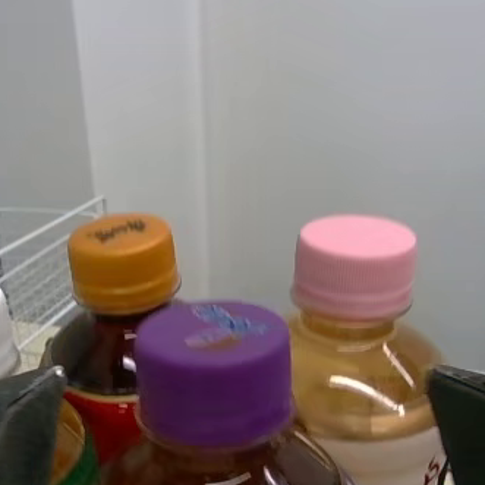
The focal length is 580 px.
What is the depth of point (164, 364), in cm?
10.3
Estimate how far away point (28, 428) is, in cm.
8.2
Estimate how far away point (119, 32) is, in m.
0.843
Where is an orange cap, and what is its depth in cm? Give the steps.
Position in the image: (122, 255)
Edge pixels: (72, 271), (175, 256)
Apparent size = √((175 - 72)² + (271 - 256)²) = 104 px
Actual size ≈ 3.0 cm
Distance = focal length · actual size / apparent size = 580 · 3.0 / 104 = 16.7 cm
